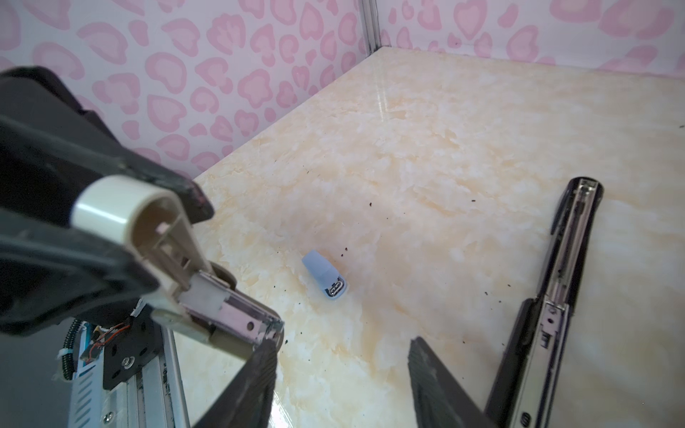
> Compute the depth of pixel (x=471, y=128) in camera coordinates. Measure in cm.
37.8
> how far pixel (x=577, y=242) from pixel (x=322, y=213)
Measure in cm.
28.4
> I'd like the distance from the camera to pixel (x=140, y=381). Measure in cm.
29.2
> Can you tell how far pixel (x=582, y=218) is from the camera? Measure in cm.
22.4
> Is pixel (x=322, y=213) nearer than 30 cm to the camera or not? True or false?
false
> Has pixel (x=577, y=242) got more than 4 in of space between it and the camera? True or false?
true
